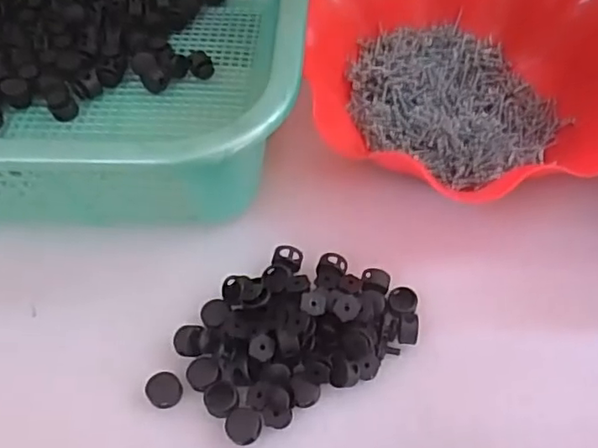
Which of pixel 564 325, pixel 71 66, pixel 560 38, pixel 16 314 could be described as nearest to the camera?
pixel 564 325

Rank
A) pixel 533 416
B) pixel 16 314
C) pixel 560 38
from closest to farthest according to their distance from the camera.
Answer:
pixel 533 416, pixel 16 314, pixel 560 38

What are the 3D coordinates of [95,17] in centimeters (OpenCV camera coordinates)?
(-14.7, -15.3, 47.1)

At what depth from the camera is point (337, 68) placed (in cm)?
41.0

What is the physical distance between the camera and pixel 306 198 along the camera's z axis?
381mm

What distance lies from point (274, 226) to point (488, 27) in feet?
0.74

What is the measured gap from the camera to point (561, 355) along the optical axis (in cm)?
30.6

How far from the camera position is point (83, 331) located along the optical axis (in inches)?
13.69

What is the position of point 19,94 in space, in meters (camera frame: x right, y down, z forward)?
(-0.184, -0.086, 0.431)

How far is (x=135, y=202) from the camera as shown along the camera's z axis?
0.37 m

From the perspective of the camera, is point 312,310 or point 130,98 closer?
point 312,310

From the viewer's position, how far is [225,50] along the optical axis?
0.47 m

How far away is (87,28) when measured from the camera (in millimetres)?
460

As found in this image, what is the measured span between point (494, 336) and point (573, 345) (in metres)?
0.04

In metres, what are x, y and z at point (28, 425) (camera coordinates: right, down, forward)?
(-0.140, 0.108, 0.328)

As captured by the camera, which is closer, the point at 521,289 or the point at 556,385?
the point at 556,385

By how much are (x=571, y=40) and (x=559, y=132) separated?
0.228 ft

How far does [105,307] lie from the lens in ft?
1.16

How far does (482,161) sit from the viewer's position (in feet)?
1.16

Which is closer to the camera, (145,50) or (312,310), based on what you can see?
(312,310)

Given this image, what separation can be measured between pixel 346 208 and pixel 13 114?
0.24m

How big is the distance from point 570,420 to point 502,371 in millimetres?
43

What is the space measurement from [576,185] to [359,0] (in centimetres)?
20.2
